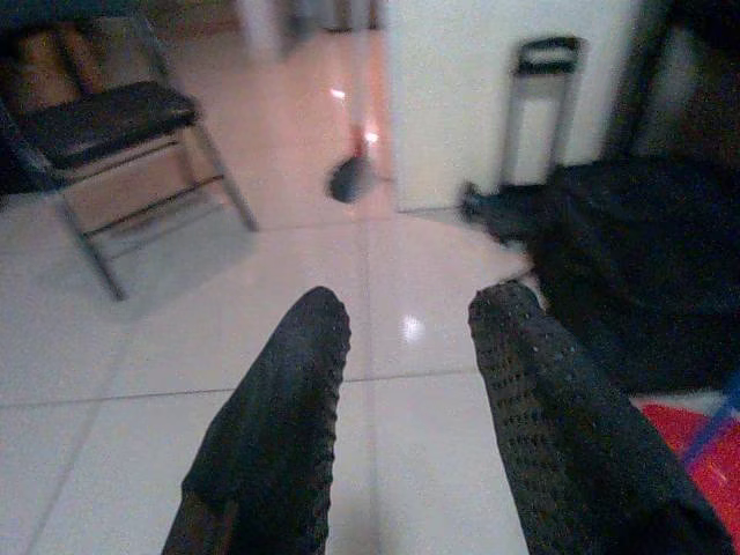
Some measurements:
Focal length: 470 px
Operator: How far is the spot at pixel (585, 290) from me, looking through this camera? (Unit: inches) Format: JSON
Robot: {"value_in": 33.8}
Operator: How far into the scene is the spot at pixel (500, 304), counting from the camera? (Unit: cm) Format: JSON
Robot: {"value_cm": 8.8}
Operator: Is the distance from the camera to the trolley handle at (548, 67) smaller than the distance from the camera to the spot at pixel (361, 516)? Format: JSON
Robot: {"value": false}
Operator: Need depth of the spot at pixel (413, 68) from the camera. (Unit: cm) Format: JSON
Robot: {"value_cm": 106.8}
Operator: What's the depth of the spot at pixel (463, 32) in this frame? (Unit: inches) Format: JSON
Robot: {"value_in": 40.2}
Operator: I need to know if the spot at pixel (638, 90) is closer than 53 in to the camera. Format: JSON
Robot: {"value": true}
